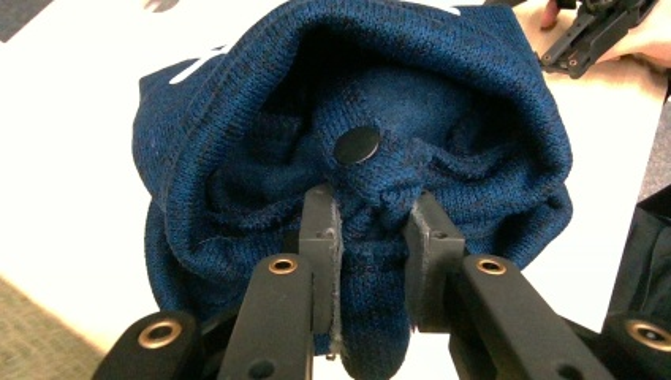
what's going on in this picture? a gripper is pinching a dark blue knit item, which looks like a hat, over a white table, with part of another black device and someone's hand at the top right.
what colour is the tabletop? the tabletop is white.
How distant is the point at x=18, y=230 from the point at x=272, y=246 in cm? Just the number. 30
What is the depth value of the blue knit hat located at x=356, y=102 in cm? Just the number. 9
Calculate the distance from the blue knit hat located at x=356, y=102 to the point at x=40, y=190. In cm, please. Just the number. 33
